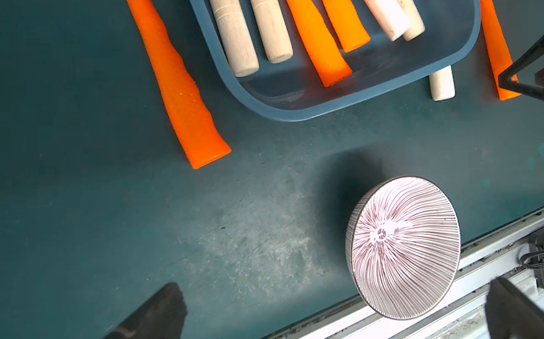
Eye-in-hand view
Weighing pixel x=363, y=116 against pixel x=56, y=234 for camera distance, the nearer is pixel x=56, y=234.
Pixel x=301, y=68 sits 268 millimetres from the camera.
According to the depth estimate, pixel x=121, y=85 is 249 millimetres from the camera.
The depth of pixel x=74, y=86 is 244 millimetres.
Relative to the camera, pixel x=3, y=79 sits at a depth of 237 millimetres.
